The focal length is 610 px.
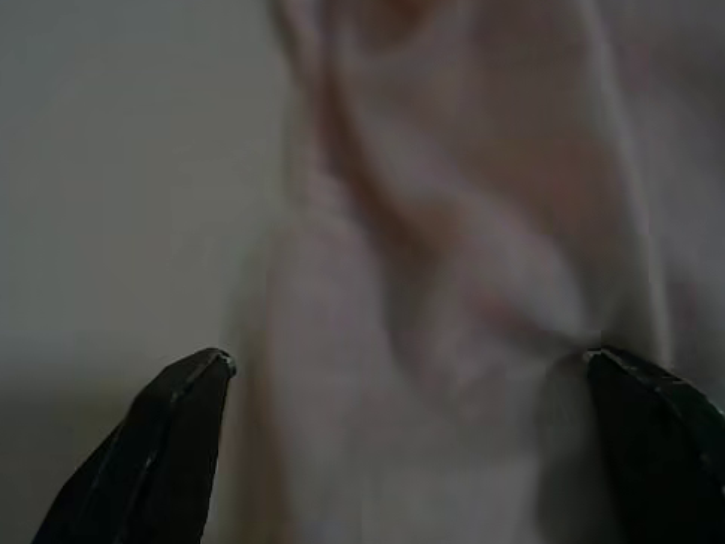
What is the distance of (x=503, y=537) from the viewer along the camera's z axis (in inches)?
3.77

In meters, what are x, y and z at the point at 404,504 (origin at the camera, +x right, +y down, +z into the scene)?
(0.007, 0.037, 0.097)

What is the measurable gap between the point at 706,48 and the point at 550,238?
0.125 ft

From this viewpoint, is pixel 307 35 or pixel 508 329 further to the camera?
pixel 307 35

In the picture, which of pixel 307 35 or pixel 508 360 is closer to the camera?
pixel 508 360

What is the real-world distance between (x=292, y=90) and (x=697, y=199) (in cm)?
8.6

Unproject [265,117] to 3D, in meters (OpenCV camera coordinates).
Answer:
(-0.022, -0.035, 0.140)

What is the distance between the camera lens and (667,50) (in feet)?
0.332

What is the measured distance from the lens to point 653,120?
0.101 m

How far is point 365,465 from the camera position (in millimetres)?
99

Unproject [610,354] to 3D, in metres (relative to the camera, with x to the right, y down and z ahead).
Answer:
(0.040, 0.013, 0.097)

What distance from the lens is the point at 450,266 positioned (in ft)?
0.352

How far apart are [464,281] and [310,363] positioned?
31 mm

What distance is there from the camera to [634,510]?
0.088 metres

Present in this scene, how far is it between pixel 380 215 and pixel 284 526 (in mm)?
58

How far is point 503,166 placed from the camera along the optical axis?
4.32 inches

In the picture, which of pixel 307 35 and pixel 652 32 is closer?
pixel 652 32

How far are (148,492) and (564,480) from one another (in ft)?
0.212

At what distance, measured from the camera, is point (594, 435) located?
100 millimetres

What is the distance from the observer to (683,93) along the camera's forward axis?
0.100 metres

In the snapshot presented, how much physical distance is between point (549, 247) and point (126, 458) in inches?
2.93
